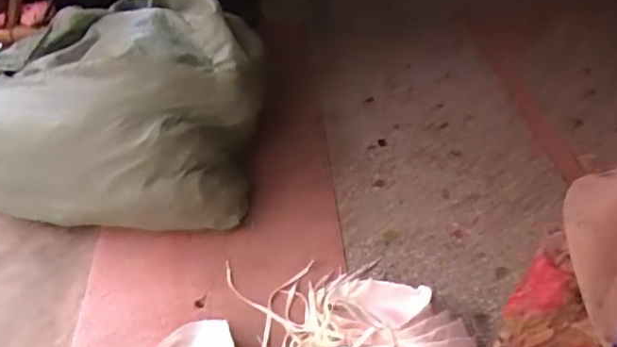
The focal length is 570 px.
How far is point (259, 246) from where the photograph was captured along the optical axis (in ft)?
4.007

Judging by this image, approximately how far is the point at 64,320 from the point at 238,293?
0.324m

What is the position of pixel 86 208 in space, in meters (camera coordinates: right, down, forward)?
(-0.437, 0.069, 1.135)

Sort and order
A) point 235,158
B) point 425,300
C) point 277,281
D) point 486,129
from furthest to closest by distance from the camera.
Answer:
point 486,129
point 235,158
point 277,281
point 425,300

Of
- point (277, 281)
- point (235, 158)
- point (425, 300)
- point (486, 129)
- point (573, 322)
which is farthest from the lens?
point (486, 129)

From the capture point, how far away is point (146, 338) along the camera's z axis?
103.0cm

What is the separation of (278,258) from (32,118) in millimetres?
558

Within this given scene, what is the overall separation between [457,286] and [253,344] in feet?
1.321

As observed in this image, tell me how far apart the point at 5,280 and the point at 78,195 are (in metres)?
0.280

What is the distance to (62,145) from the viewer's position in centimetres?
109.7

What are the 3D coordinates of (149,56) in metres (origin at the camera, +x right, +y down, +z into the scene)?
(-0.298, -0.220, 1.067)

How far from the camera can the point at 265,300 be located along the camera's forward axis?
109.9 cm

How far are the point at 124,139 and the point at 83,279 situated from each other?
291 mm

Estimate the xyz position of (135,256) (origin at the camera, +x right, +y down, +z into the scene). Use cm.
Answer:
(-35.3, 16.8, 117.8)

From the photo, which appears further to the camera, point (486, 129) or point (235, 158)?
point (486, 129)

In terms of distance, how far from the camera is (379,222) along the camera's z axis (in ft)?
4.061

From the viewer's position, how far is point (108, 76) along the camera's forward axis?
1.060 metres

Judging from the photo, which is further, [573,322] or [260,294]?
[260,294]

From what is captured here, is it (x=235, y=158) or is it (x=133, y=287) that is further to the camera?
(x=235, y=158)

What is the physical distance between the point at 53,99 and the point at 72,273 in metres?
0.347

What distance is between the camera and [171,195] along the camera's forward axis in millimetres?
1070

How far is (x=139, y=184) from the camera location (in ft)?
3.569

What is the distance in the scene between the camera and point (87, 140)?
3.616 ft
